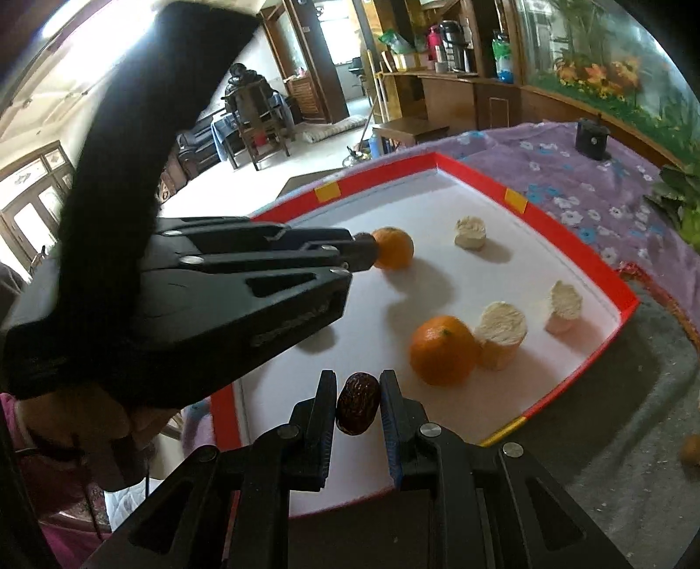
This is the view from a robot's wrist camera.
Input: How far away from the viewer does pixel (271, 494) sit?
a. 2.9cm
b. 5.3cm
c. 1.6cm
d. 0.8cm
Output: b
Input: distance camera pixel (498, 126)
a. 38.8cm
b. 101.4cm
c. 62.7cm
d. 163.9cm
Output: b
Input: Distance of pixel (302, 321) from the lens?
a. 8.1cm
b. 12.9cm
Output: a
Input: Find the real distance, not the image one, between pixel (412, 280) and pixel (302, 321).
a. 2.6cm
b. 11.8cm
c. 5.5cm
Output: b
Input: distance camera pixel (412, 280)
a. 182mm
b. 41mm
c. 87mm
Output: a
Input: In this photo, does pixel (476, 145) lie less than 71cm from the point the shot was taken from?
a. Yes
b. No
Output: a
